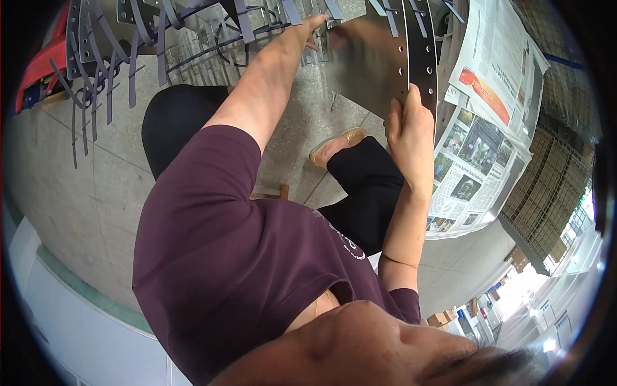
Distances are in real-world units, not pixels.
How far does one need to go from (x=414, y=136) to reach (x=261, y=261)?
0.213 m

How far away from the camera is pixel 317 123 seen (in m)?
0.706

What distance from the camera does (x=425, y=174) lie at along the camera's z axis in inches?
8.75

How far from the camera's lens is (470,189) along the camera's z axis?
21.28 inches

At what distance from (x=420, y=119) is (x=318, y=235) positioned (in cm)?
19.1

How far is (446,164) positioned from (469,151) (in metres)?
0.107

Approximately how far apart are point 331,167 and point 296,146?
20.2 cm

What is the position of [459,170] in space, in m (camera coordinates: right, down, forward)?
(0.486, -0.059, 0.483)

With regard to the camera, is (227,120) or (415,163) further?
(415,163)

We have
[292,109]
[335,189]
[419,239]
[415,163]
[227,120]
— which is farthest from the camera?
[335,189]

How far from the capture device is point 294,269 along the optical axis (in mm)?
180

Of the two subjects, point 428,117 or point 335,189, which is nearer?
point 428,117

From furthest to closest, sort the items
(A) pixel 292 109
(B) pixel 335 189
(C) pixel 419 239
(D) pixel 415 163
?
(B) pixel 335 189 → (A) pixel 292 109 → (C) pixel 419 239 → (D) pixel 415 163

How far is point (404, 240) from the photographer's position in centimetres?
29.7

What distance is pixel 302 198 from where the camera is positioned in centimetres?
89.8

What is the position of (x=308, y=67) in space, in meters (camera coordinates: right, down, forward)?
(0.010, -0.410, 0.578)

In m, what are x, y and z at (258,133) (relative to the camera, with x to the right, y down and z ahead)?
(-0.049, -0.058, 0.197)

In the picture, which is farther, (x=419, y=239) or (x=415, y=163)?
(x=419, y=239)

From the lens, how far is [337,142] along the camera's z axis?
0.696m

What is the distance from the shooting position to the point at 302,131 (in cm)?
71.8

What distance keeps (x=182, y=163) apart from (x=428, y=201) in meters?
0.307

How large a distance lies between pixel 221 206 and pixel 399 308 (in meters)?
0.289

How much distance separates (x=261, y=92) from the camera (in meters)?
0.216
